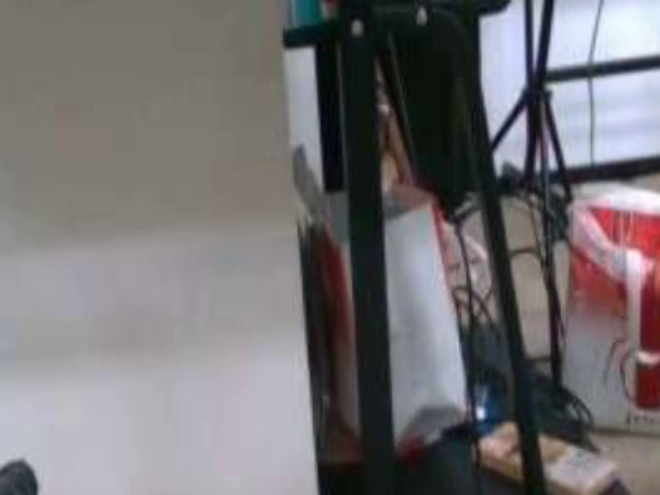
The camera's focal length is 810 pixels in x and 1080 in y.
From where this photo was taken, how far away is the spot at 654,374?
1.35 meters
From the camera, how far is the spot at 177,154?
0.82 meters
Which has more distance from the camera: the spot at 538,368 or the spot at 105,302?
the spot at 538,368
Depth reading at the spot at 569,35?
2.92 meters
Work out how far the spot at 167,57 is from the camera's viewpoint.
0.80 meters
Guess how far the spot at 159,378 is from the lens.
0.86 meters
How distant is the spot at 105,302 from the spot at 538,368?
0.92 meters
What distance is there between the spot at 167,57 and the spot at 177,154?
0.07 meters
